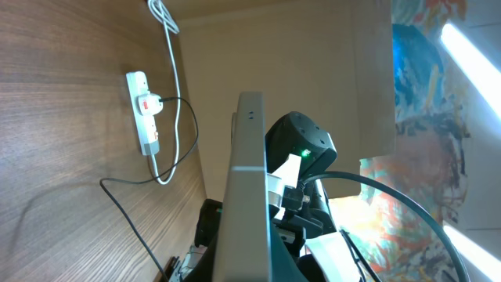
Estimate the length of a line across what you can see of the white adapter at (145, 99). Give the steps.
Real size ≈ 20.5 cm
Endpoints: (140, 71), (156, 152)
Size in the image = √((156 − 140)² + (152 − 71)²) = 83 px
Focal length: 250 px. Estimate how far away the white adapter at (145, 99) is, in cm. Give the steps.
Depth = focal length × real size ÷ size in the image = 250 × 20.5 ÷ 83 = 61.7 cm
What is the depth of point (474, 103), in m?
2.292
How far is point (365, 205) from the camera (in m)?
2.622
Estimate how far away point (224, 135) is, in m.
1.027
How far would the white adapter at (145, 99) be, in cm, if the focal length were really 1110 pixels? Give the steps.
Depth = focal length × real size ÷ size in the image = 1110 × 20.5 ÷ 83 = 274.2 cm
